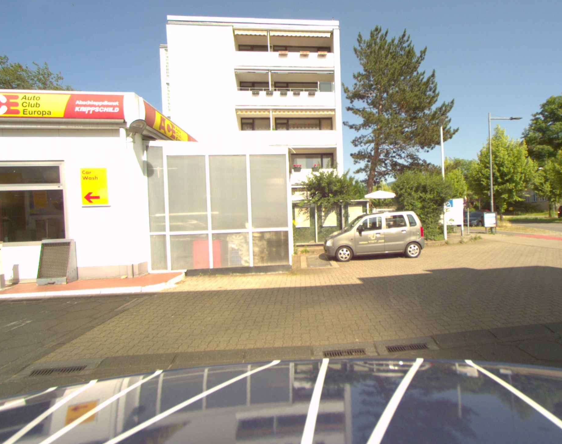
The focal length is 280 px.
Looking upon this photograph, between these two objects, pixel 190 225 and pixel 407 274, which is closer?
pixel 407 274

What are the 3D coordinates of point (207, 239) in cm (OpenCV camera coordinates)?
(-182, 45, 760)

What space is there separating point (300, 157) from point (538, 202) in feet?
181

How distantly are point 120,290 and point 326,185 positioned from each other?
762 centimetres

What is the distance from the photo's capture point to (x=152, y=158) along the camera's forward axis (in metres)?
7.83

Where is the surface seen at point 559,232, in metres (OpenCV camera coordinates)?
(18.47, 0.71, 15.66)

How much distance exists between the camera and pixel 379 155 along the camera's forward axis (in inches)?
884

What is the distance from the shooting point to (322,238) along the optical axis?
11987 mm

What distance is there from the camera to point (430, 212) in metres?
11.4

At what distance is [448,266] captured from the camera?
7471mm

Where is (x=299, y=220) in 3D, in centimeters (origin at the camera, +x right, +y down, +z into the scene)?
(88, -5, 1200)

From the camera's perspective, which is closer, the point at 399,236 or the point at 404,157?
the point at 399,236

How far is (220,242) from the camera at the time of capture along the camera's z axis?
7808 millimetres

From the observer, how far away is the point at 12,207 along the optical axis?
915cm

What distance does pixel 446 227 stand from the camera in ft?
40.0

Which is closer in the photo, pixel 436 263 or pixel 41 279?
pixel 41 279

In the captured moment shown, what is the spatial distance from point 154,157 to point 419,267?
793 cm

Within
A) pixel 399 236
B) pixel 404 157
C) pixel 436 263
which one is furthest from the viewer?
pixel 404 157

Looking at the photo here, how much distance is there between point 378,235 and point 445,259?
2.40 metres

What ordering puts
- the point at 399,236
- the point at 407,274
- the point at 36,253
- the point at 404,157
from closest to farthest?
the point at 407,274, the point at 36,253, the point at 399,236, the point at 404,157

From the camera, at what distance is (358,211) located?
1183cm

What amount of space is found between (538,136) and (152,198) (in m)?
58.9

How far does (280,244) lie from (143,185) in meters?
3.76
